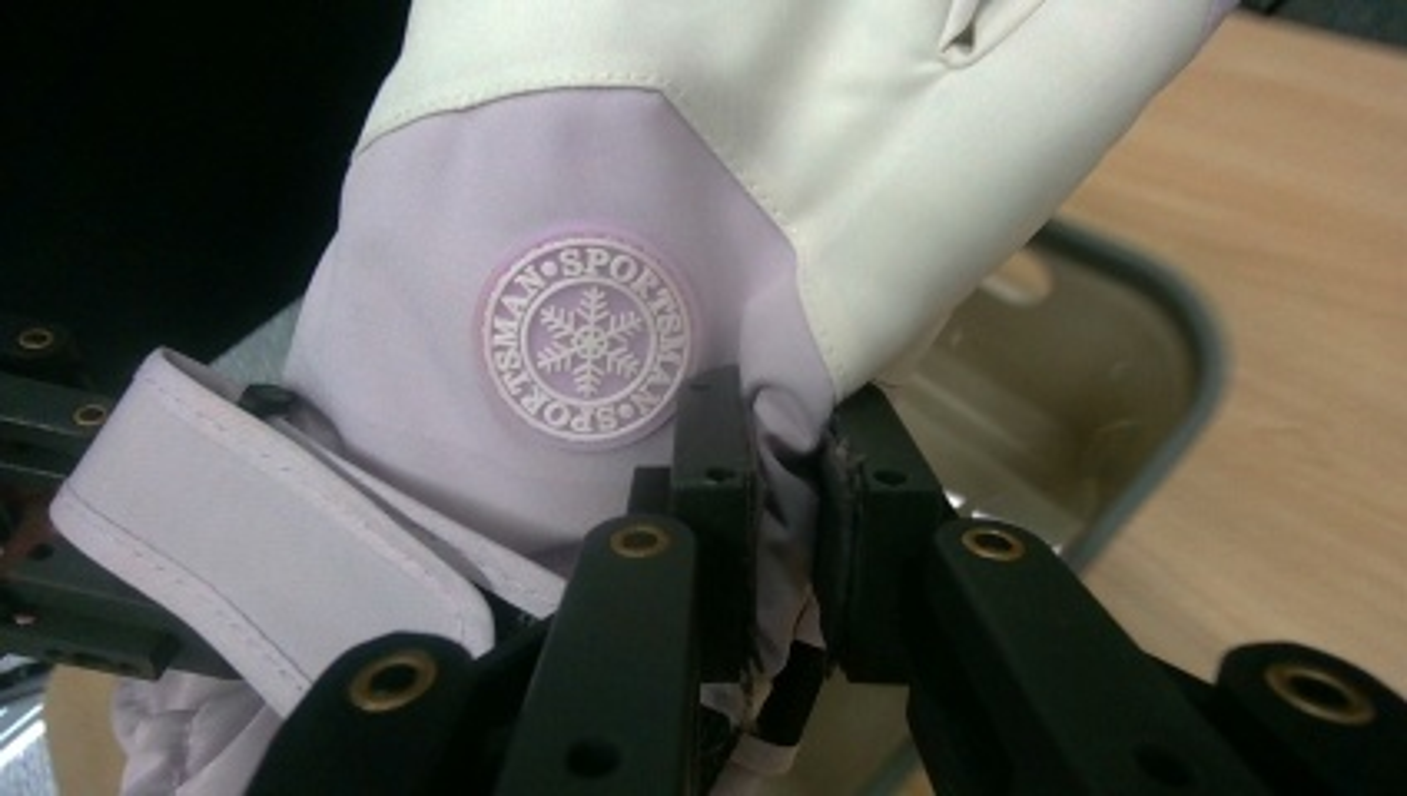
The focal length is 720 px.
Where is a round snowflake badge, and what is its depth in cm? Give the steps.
Pixel: (589, 323)
Edges: (482, 339), (688, 339)
Size in pixels = 688 - 482 = 206 px
Actual size ~ 2.7 cm
Distance from the camera = focal length * actual size / size in pixels = 720 * 2.7 / 206 = 9.4 cm
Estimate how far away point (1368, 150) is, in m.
0.28
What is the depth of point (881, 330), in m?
0.09
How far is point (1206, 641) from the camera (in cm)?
21.5
